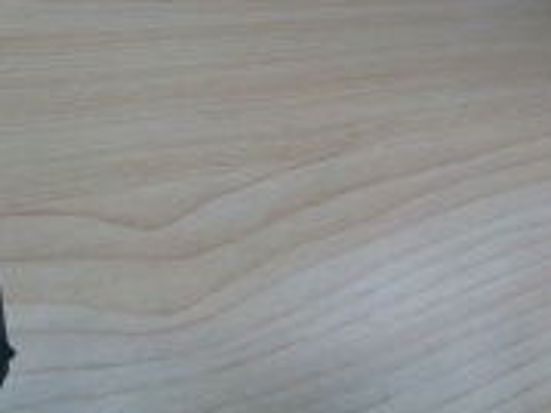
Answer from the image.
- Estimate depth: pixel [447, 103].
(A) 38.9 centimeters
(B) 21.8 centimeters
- (B) 21.8 centimeters
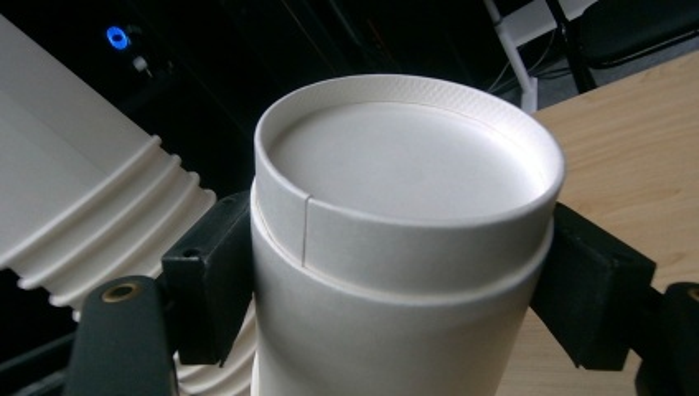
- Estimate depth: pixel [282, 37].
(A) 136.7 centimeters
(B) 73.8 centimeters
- (A) 136.7 centimeters
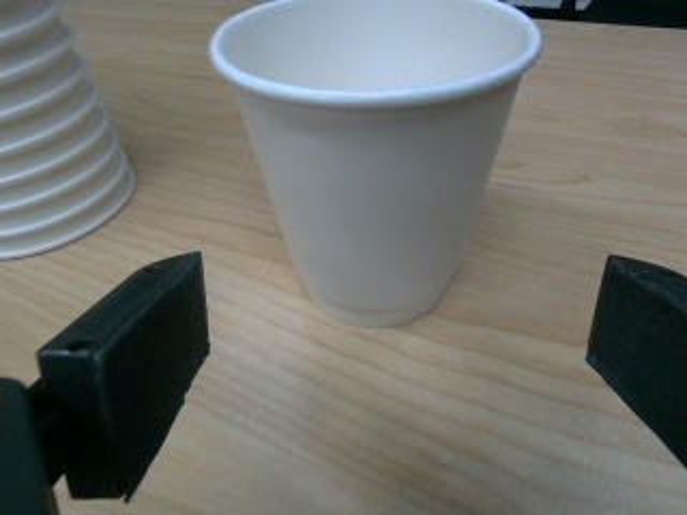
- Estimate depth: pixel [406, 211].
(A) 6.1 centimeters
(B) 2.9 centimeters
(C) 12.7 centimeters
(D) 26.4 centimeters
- (C) 12.7 centimeters
